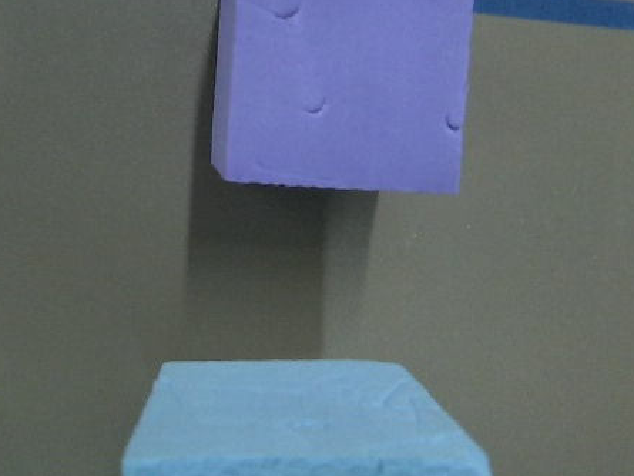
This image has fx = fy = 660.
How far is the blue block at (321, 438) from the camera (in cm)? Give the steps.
Physical size ≈ 6.2 cm
Edges: (130, 438), (470, 438)
Size in the image = 470 - 130 = 340 px
Distance = focal length · physical size / size in the image = 660 · 6.2 / 340 = 12.0 cm
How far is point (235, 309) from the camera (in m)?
0.228
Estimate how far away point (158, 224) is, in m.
0.222
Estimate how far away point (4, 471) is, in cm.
22.4
